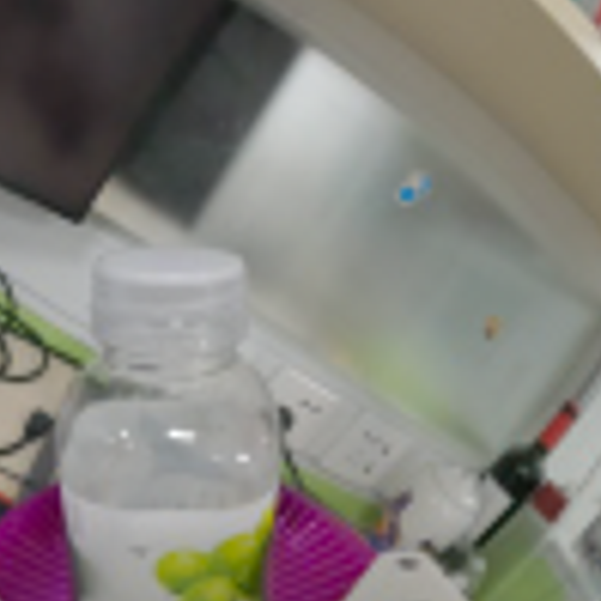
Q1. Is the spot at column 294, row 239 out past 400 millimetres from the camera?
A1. yes

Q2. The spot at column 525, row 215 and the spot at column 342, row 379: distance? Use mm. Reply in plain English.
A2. 286 millimetres or so.

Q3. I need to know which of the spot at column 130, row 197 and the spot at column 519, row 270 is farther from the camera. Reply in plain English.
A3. The spot at column 519, row 270 is further away.

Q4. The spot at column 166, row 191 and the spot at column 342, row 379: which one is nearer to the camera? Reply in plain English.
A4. That's the spot at column 166, row 191.

